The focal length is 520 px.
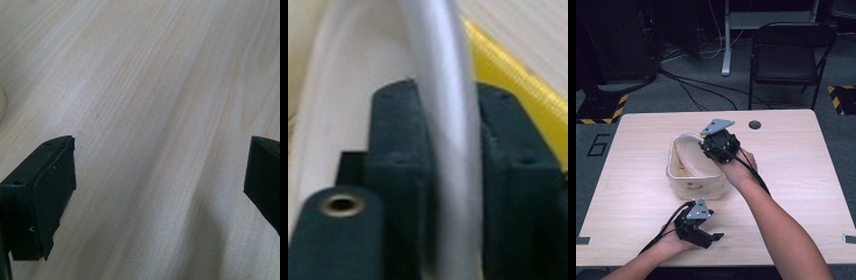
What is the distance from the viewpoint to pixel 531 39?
41.1cm

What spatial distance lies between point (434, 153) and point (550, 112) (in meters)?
0.103

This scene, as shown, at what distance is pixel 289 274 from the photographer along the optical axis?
59mm

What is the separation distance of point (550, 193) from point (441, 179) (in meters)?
0.017

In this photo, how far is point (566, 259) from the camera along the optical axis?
68 millimetres

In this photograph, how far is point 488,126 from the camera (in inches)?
3.49

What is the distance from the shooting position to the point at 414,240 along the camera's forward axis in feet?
0.260

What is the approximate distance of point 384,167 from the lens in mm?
76

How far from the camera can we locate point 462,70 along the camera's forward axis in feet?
0.291

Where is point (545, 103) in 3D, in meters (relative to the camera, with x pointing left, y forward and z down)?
(-0.040, 0.180, -0.013)

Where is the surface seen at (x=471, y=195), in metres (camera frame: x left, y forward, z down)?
(-0.007, 0.083, 0.009)

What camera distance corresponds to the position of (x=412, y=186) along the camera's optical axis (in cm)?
7.7

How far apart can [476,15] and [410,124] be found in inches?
13.54

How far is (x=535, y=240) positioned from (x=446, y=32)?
38 mm

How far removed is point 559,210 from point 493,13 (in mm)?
367

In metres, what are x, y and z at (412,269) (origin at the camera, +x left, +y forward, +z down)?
(0.002, 0.080, 0.019)

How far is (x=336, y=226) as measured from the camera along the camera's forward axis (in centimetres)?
6.7
